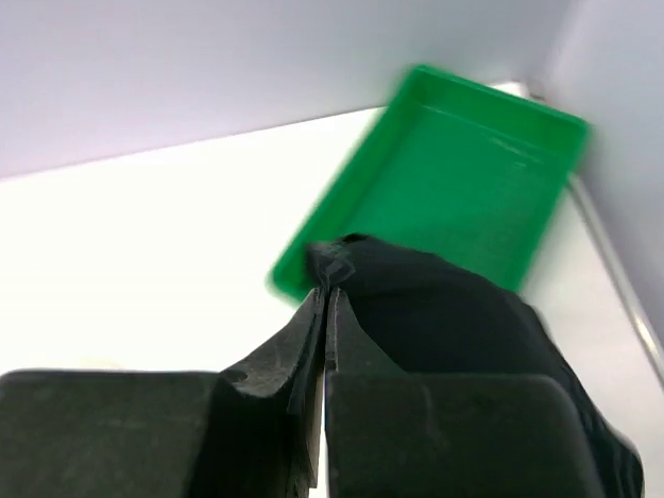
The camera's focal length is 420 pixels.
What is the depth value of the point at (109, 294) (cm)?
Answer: 54.5 centimetres
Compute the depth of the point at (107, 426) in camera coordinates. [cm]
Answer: 3.2 centimetres
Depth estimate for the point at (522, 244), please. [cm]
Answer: 50.4 centimetres
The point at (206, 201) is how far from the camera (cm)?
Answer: 58.4 centimetres
